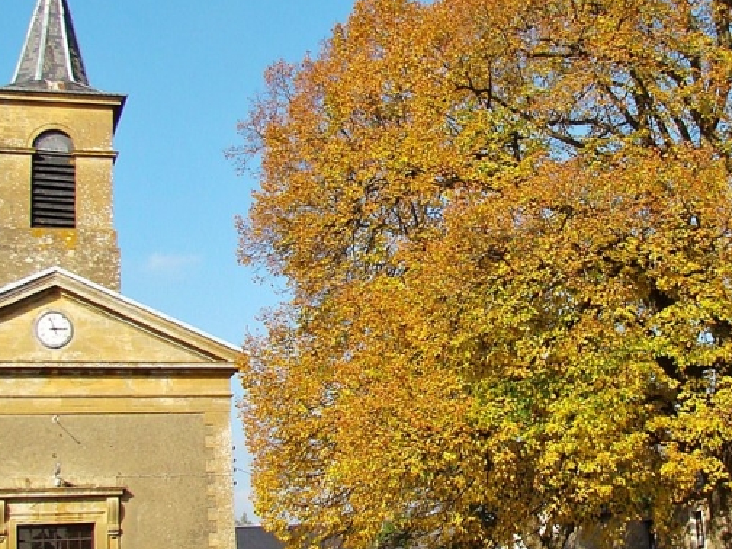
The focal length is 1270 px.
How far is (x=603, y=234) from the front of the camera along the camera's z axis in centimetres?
1730

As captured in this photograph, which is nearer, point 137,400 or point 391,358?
point 391,358

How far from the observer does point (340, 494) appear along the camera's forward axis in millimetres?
19767

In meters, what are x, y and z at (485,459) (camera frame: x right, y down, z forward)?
(1.66, 2.56, 17.50)

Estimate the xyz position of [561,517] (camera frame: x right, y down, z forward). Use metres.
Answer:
(2.97, 3.70, 19.16)

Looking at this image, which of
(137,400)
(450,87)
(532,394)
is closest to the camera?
(532,394)

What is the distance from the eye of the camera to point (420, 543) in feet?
100

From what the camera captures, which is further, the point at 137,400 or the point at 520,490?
the point at 137,400

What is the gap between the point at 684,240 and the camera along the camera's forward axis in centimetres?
1713

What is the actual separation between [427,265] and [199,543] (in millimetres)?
11742

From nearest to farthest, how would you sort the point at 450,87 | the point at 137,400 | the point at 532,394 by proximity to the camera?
the point at 532,394, the point at 450,87, the point at 137,400

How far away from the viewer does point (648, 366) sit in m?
16.5

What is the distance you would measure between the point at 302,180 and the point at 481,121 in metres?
3.63

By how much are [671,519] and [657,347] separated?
13.3 feet

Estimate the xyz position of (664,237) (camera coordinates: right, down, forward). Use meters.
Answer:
(4.04, -0.50, 17.00)

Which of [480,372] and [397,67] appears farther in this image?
[397,67]

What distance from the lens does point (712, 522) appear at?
20400mm

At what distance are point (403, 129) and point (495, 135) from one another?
1560mm

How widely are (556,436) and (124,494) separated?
13.4 meters

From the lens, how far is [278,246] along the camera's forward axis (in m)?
22.7

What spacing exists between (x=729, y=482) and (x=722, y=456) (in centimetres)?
115

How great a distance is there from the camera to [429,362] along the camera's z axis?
17.7m

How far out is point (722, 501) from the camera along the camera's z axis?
19868mm
